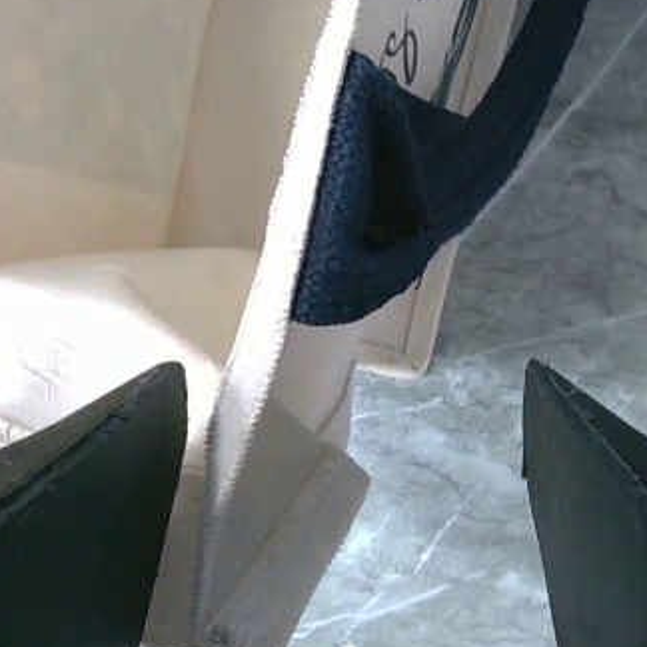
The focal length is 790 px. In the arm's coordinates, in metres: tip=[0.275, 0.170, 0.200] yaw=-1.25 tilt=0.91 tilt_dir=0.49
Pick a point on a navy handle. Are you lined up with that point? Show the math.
Navy handle: at (388, 150)
Where the gripper would land, going straight down: (349, 383)
Offset right in the picture: about 0.015 m
Offset up in the picture: about 0.037 m
Picture right, in the arm's axes = (cos(yaw), sin(yaw)) = (cos(-1.25), sin(-1.25)) = (0.315, -0.949)
Picture up, in the arm's axes = (-sin(yaw), cos(yaw)) = (0.949, 0.315)
Move = offset right * picture right + offset up * picture up = 0.015 * (0.315, -0.949) + 0.037 * (0.949, 0.315) = (0.040, -0.003) m
Target = tip + move = (0.275, 0.170) + (0.040, -0.003) = (0.315, 0.167) m
Distance to move = sqrt(0.040^2 + (-0.003)^2) = 0.040 m
Lined up (within 0.02 m)? 0.040 >= 0.02, so no
